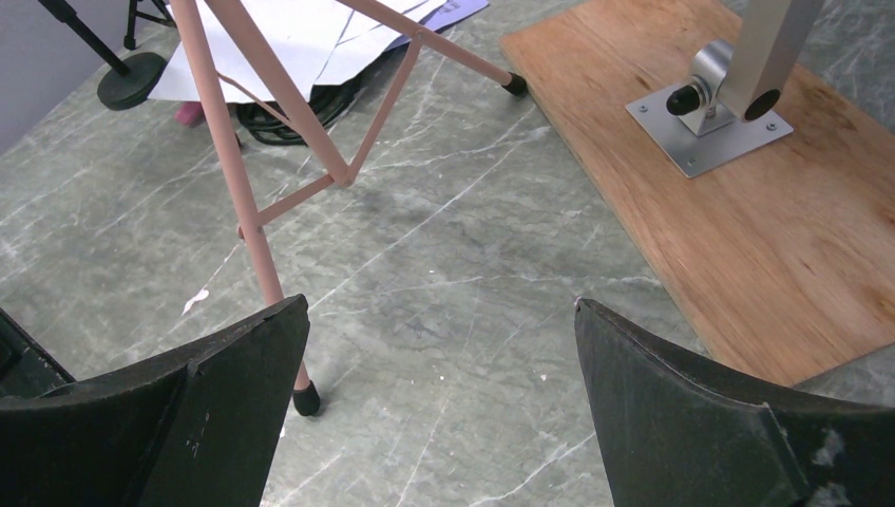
Measured at the fingertips, my distance to the wooden board located at (762,237) is 12.3 in.
The side offset from the fingertips to the pink leg located at (191,29) works out to 5.7 in to the left.
The gripper's remaining advance to be level with the pink leg located at (191,29) is 7.1 in.
